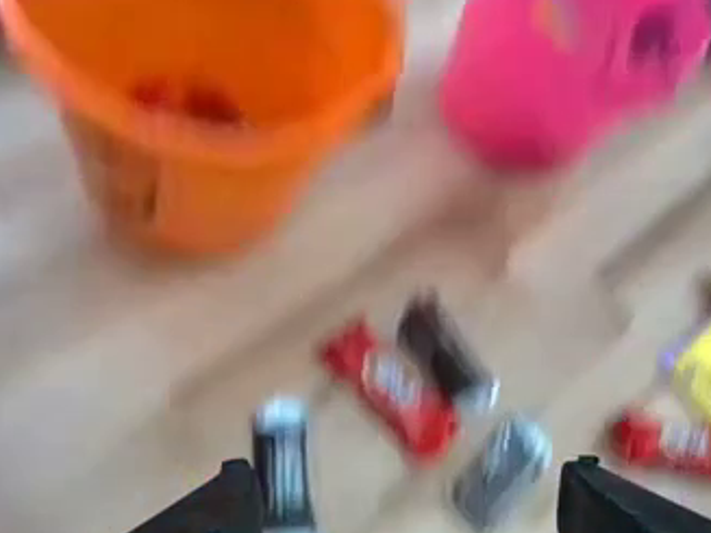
### When the red candy bar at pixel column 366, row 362 is moved to the orange bucket at pixel column 216, row 70, does it go right or left in the photo?
Left

### Looking from the red candy bar in the image, is the orange bucket at pixel column 216, row 70 up or down?
Up

